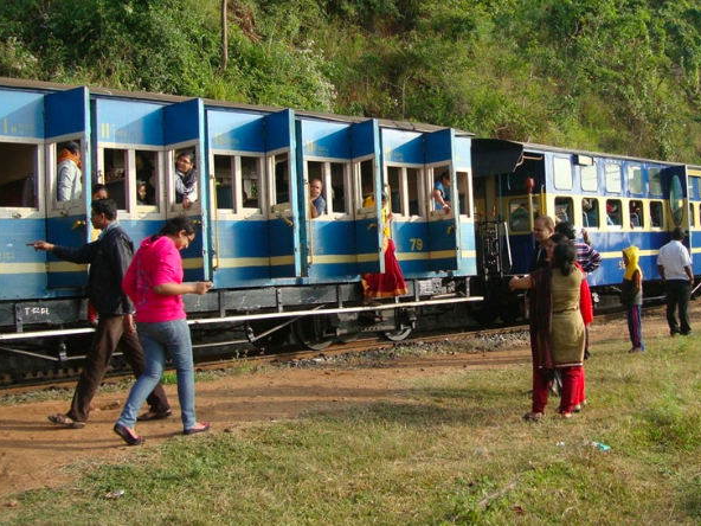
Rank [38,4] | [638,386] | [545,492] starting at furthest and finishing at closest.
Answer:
[38,4] > [638,386] > [545,492]

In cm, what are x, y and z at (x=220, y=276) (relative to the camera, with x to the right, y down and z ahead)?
(-167, 18, 999)

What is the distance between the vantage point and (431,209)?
12.2 metres

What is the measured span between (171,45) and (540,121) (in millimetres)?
12823

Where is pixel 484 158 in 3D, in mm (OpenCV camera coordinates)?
(2509, -1956, 14310)

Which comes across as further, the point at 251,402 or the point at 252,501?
the point at 251,402

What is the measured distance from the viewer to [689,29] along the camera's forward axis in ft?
116

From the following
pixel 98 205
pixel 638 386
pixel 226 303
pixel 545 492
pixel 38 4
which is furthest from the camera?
pixel 38 4

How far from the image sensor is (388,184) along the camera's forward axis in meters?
12.0

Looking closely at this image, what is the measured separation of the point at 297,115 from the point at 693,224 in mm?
11633

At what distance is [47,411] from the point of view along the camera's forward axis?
24.0 feet

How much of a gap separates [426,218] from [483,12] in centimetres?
1619

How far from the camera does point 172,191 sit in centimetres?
961

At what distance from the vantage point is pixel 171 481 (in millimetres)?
5156

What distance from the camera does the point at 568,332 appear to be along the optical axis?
21.6 feet

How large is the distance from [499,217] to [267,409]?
8.65 meters

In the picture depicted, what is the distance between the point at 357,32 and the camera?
85.5 ft

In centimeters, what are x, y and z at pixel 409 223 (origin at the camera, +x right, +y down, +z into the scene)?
(92, -62, 1206)

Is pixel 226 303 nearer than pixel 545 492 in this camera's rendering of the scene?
No

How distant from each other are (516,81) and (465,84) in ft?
14.6

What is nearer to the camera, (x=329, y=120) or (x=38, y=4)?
(x=329, y=120)

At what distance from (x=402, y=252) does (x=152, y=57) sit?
921cm

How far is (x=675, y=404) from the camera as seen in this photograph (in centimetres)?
647
